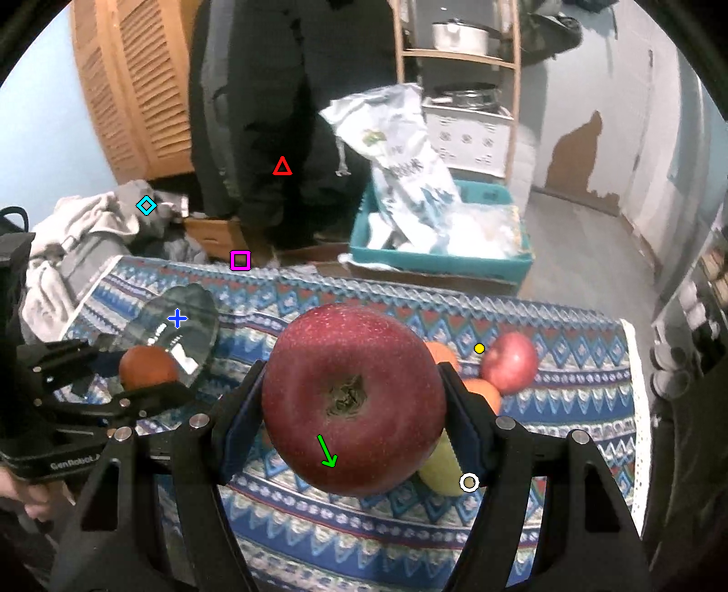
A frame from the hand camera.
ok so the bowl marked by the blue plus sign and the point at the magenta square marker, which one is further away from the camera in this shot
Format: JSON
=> {"answer": "point at the magenta square marker"}
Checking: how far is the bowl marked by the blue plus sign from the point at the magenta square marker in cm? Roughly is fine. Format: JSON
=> {"answer_cm": 62}
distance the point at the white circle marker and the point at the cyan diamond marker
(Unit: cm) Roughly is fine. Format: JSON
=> {"answer_cm": 109}
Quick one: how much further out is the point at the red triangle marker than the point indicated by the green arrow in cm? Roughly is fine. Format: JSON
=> {"answer_cm": 50}
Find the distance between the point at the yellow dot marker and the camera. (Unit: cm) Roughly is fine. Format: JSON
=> {"answer_cm": 34}
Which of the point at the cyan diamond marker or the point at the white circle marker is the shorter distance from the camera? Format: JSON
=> {"answer": "point at the white circle marker"}
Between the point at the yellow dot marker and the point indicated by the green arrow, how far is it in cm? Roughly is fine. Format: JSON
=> {"answer_cm": 32}
